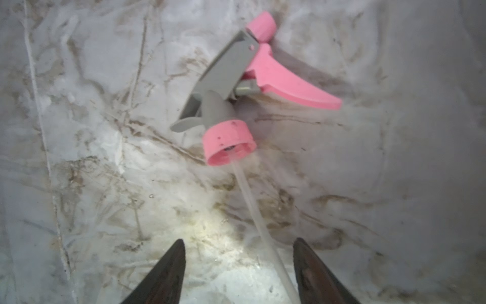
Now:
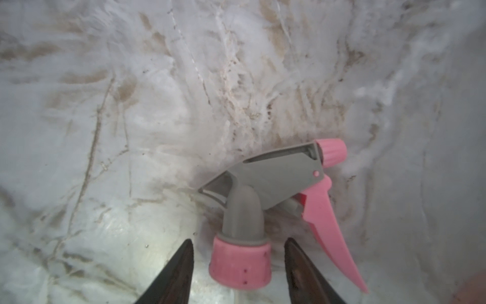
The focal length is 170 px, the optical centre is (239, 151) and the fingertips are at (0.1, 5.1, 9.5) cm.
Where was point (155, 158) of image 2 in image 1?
[180, 42]
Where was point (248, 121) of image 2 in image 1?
out of view
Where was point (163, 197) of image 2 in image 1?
[187, 70]
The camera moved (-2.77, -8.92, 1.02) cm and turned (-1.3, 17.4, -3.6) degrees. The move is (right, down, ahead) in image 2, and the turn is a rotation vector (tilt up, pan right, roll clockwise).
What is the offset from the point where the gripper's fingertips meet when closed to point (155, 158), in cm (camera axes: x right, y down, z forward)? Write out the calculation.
Match in image 1: (180, 42)
Lens distortion: small
Corrected for the turn = (180, 42) rotated by (1.3, -17.4, 3.6) degrees = (121, 11)
Parallax in y = 11 - 158 = -147 px
Pixels from centre = 11 - 151 = -140 px
Depth = (focal length × move down - pixels from centre × move ahead) / parallax = (170 × (-8.92) - (-140) × 1.02) / (-147) = (-1516.4 - (-142.8)) / (-147) = -1373.6 / (-147) = 9.3 cm
Right of the camera = (x - centre x) × depth / focal length = (155 - 239) × 9.3 / 170 = -4.6 cm
Down from the camera = (y - centre y) × depth / focal length = (158 - 151) × 9.3 / 170 = 0.4 cm
From the fingertips = (right, down, depth) - fingertips = (-4.6, 0.4, 9.3) - (0.1, 5.1, 9.5) = (-4.7, -4.7, -0.2) cm
Is that point where the fingertips would close? no
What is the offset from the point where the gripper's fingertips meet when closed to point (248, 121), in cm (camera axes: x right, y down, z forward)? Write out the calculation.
Match in image 1: out of view, so can't triangulate
Depth by eye ≈ 10.3 cm
Right of the camera = (x - centre x) × depth / focal length = (248 - 239) × 10.3 / 170 = 0.5 cm
Down from the camera = (y - centre y) × depth / focal length = (121 - 151) × 10.3 / 170 = -1.8 cm
From the fingertips = (right, down, depth) - fingertips = (0.5, -1.8, 10.3) - (0.1, 5.1, 9.5) = (0.4, -6.9, 0.8) cm
Is that point where the fingertips would close? no
